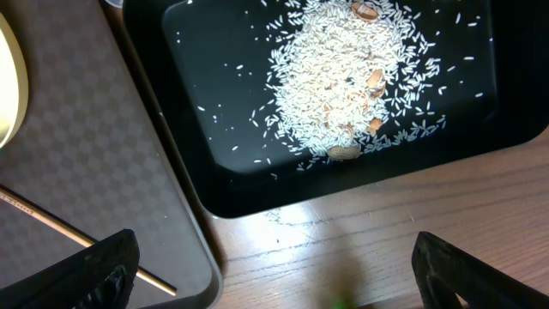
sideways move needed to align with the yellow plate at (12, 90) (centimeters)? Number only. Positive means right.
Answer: -22.9
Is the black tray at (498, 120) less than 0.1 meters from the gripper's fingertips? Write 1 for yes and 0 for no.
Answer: 0
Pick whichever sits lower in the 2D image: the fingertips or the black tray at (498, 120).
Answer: the fingertips
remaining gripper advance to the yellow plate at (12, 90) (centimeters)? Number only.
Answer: 17.0
